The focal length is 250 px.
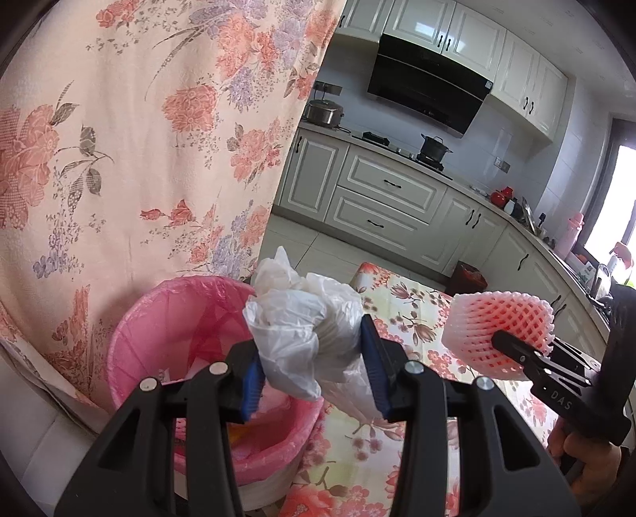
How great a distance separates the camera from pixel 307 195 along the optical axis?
1825 mm

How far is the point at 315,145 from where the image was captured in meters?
1.610

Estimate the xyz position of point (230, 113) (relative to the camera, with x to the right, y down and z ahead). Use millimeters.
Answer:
(-137, -238, 323)

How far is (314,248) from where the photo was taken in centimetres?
175.8

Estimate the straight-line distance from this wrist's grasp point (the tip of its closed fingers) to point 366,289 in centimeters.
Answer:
38.9

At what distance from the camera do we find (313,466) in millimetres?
211

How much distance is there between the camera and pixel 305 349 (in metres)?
0.101

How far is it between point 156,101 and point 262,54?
0.232 meters

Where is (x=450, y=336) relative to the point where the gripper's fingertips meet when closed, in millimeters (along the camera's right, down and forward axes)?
(143, 45, 95)

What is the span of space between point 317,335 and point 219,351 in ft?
1.125

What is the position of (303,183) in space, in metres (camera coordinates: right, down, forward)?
(-0.100, -0.592, 1.780)

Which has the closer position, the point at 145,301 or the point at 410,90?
the point at 145,301

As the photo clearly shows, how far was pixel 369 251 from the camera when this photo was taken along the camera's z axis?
1.926 m

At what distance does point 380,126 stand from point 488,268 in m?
1.487

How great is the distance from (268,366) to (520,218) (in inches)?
81.46

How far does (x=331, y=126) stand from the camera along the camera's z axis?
5.554 feet

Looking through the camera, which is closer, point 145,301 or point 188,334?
point 145,301

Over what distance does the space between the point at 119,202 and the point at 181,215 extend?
0.385 feet

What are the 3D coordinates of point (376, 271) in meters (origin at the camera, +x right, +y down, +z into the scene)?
(0.142, 0.024, 0.572)

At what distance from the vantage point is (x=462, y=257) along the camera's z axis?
66.63 inches

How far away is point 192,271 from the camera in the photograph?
1.315 ft

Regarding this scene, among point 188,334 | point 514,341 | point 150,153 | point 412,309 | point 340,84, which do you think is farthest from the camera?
point 340,84

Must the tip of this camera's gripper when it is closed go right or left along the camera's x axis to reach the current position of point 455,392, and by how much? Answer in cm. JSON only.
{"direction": "right", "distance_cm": 4.7}

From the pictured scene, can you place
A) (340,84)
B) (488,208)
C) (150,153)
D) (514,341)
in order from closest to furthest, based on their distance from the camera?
(514,341), (150,153), (488,208), (340,84)

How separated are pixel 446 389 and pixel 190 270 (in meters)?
0.428

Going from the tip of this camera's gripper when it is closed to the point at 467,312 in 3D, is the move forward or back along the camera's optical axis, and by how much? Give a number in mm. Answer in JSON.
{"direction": "forward", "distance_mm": 83}
